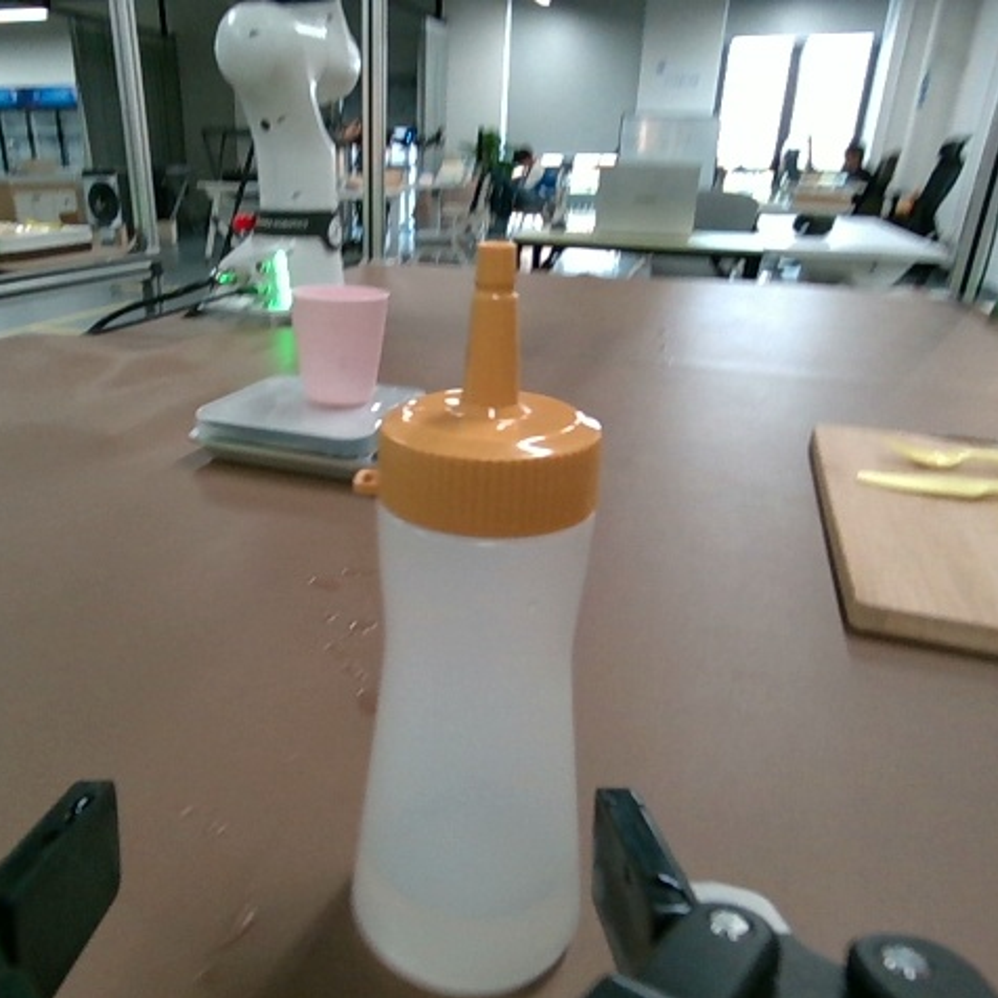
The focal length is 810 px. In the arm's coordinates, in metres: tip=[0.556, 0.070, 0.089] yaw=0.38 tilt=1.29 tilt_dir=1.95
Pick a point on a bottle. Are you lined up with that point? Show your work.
Bottle: at (464, 896)
Going straight down, the gripper lands: below the image
Gap right in the image ≈ 0.025 m
Gap up in the image ≈ 0.035 m
Image right, in the arm's axes = (cos(yaw), sin(yaw)) = (cos(0.38), sin(0.38)) = (0.929, 0.371)
Image up, in the arm's axes = (-sin(yaw), cos(yaw)) = (-0.371, 0.929)
Move = gap right · image right + gap up · image up = 0.025 · (0.929, 0.371) + 0.035 · (-0.371, 0.929) = (0.010, 0.042) m
Target = tip + move = (0.556, 0.070) + (0.010, 0.042) = (0.566, 0.112) m
Length of the move = √(0.010² + 0.042²) = 0.043 m
Lined up (within 0.02 m)? 0.043 ≥ 0.02, so no
